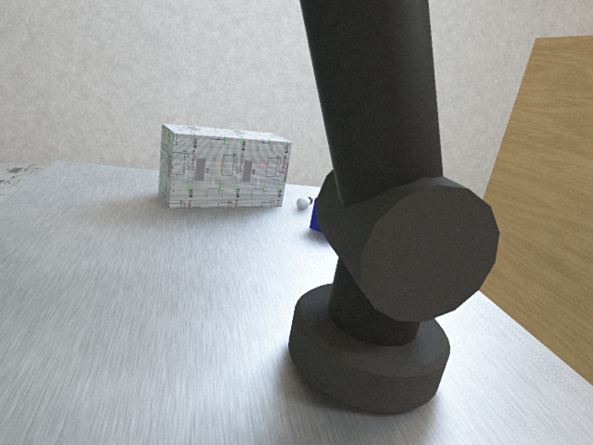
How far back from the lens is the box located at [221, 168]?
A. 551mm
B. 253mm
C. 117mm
A. 551mm
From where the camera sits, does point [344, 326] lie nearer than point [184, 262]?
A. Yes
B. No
A. Yes
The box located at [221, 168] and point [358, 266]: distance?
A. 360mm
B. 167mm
A. 360mm
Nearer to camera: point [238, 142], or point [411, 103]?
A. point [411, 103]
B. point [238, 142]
A. point [411, 103]
